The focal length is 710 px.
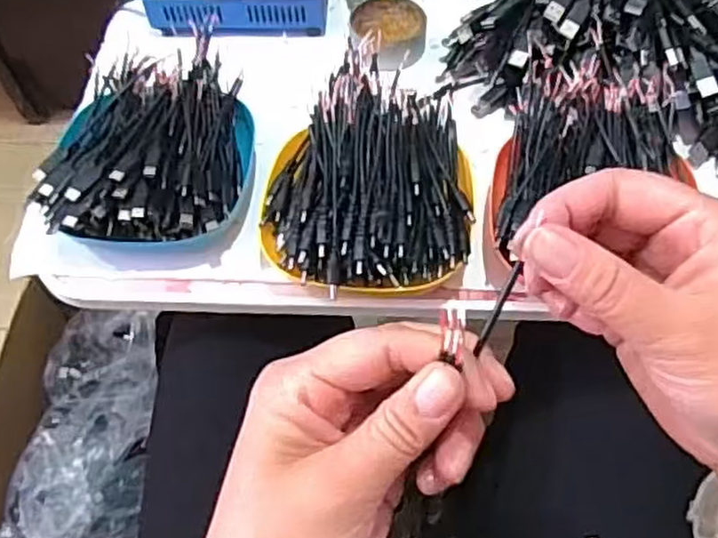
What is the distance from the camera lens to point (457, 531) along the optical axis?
1.784ft

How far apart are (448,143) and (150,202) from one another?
20.4 cm

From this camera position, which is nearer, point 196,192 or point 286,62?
point 196,192

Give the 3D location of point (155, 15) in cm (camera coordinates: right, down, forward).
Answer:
(-16.9, -21.2, 58.5)

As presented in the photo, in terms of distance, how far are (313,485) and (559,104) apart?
1.121 ft

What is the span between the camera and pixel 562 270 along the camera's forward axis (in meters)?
0.24

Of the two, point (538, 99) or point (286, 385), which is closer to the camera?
point (286, 385)

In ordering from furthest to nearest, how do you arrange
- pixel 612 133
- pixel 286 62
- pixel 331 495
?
1. pixel 286 62
2. pixel 612 133
3. pixel 331 495

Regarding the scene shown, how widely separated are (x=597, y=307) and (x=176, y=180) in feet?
1.03

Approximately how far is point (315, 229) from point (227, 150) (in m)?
0.12

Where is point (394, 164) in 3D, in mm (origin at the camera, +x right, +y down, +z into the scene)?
(24, -70, 466)

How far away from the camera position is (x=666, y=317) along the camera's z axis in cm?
23.3

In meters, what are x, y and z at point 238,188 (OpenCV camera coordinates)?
(-0.084, -0.057, 0.501)

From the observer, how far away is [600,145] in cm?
45.2

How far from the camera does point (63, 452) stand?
0.66 meters

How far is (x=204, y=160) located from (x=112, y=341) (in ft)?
1.07

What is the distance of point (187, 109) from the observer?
1.650 feet

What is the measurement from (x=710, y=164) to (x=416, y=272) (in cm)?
24.5

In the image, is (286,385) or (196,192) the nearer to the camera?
(286,385)

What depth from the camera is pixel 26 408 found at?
32.08 inches

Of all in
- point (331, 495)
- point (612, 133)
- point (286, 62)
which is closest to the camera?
point (331, 495)

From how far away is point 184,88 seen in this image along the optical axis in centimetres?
50.8

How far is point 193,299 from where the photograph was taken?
0.48 meters
